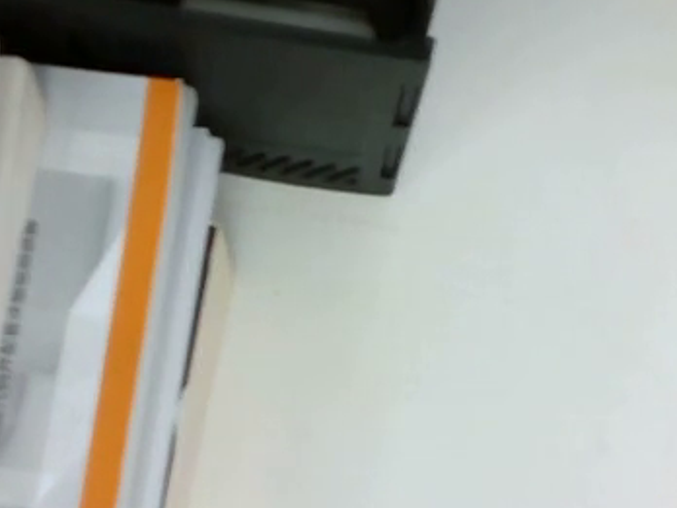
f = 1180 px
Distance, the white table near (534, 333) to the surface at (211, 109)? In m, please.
0.117 meters.

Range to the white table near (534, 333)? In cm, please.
35.2 centimeters.

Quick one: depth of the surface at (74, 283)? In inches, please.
10.7 inches.

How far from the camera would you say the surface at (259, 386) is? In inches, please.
13.5 inches.

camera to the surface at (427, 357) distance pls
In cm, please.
34.8 centimeters.

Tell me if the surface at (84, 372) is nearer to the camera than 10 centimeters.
No.

